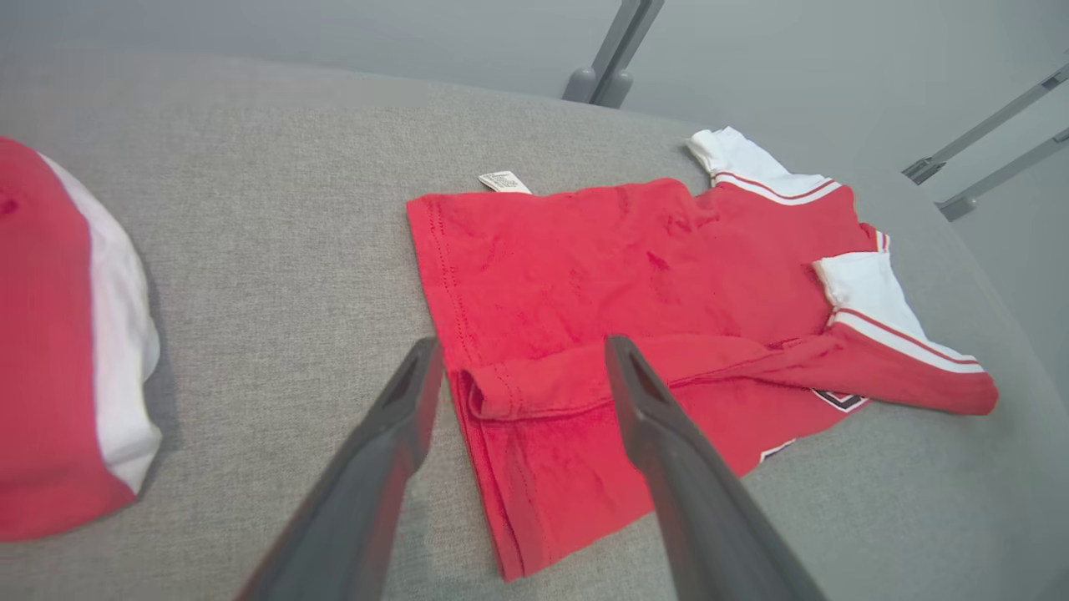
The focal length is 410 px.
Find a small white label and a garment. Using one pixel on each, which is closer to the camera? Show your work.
Small white label: at (503, 182), depth ≈ 26.1 cm
Garment: at (737, 274), depth ≈ 29.1 cm
Comparison: 26.1 < 29.1
Closer: small white label
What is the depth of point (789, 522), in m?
0.227
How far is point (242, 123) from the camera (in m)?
0.228
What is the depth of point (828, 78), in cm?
70.5
